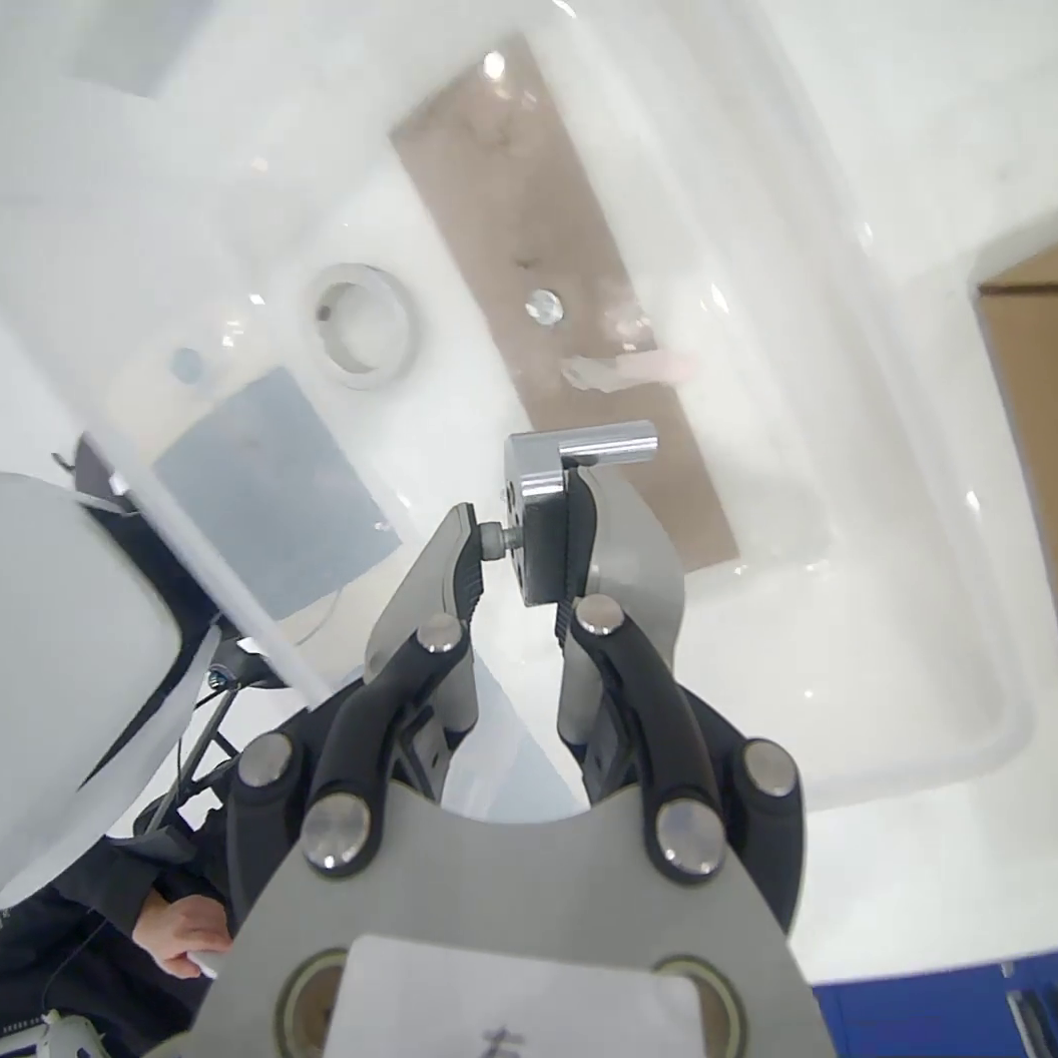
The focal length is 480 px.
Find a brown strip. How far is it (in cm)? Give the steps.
Position in the image: (494, 192)
Endpoints: (451, 84), (704, 567)
Span in pixels = sqrt((704 - 451)^2 + (567 - 84)^2) = 545 px
Actual span: about 21.9 cm
Distance = focal length * actual span / span in pixels = 480 * 21.9 / 545 = 19.3 cm
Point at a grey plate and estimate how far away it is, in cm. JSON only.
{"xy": [272, 489], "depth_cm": 20.9}
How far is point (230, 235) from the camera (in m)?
0.204
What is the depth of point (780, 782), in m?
0.067
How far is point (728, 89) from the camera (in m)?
0.151
